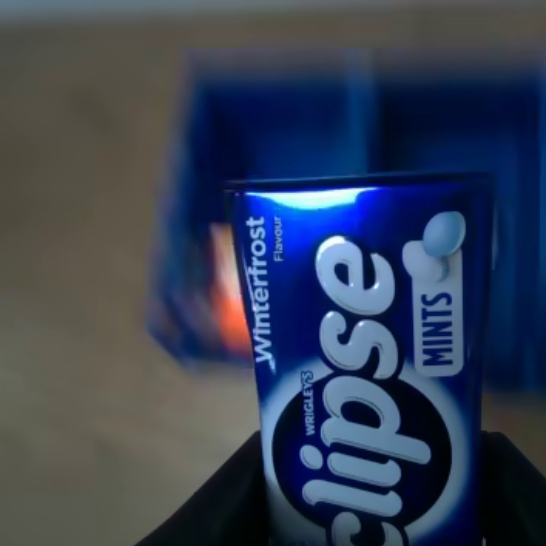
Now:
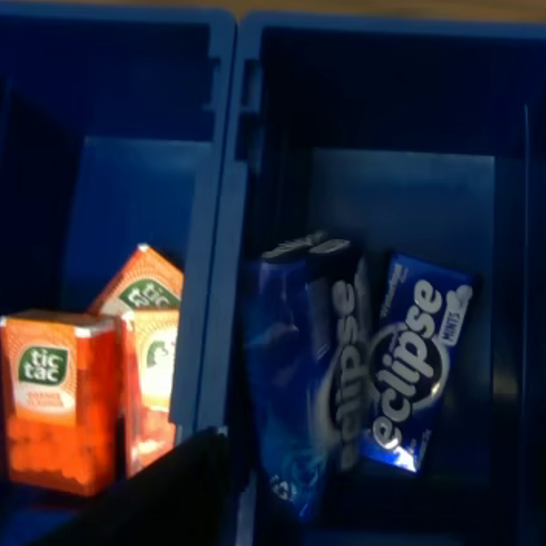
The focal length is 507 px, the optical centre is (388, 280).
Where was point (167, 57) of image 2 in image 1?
[326, 107]
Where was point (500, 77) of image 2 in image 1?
[510, 108]
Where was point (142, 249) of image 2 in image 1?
hidden
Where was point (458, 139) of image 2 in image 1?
[493, 149]
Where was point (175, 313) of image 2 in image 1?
hidden
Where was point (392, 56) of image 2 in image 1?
[448, 99]
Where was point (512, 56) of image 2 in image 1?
[515, 95]
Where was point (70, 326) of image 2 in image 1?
hidden
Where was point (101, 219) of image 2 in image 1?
hidden
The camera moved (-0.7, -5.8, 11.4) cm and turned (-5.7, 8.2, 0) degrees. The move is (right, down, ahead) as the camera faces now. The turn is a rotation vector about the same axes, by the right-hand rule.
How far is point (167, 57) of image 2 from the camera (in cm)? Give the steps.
In image 1: (326, 107)
Lens distortion: small
Without the rotation = (326, 107) rotated by (5.7, -8.2, 0) degrees = (246, 42)
Disparity in x = 246 - 167 = 79 px
Pixels from centre = 246 - 388 = -142 px
Depth = (focal length · move right - pixels from centre · move ahead) / disparity = (507 · (-0.7) - (-142) · 11.4) / 79 = (-354.9 - (-1618.8)) / 79 = 1263.9 / 79 = 16.0 cm
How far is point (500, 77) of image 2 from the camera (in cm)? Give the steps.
In image 1: (510, 108)
Lens distortion: small
Without the rotation = (510, 108) rotated by (5.7, -8.2, 0) degrees = (439, 55)
Disparity in x = 439 - 500 = -61 px
Pixels from centre = 439 - 388 = 51 px
Depth = (focal length · move right - pixels from centre · move ahead) / disparity = (507 · (-0.7) - 51 · 11.4) / (-61) = (-354.9 - 581.4) / (-61) = -936.3 / (-61) = 15.3 cm
